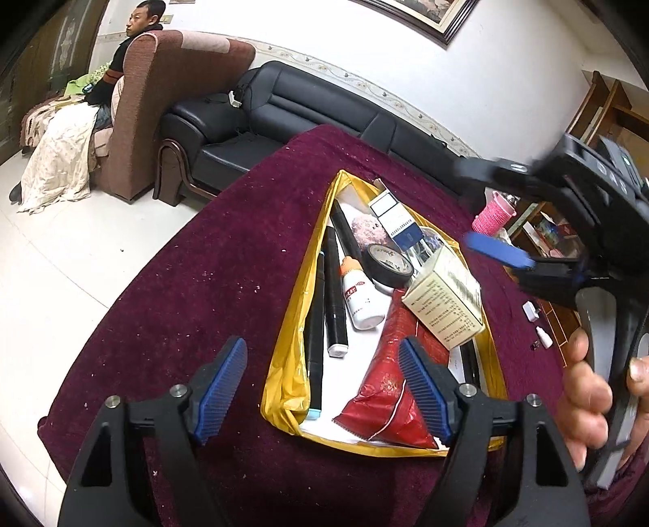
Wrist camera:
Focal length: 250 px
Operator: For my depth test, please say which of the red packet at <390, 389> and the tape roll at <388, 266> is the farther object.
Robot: Looks like the tape roll.
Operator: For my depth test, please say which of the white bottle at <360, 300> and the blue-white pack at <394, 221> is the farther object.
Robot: Looks like the blue-white pack.
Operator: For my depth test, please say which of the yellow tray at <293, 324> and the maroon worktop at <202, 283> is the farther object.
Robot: Looks like the maroon worktop.
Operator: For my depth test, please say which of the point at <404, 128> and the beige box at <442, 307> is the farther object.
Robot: Looks like the point at <404, 128>.
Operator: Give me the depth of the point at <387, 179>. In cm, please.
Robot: Approximately 53.7 cm.
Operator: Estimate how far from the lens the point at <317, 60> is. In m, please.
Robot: Somewhere near 1.229 m.
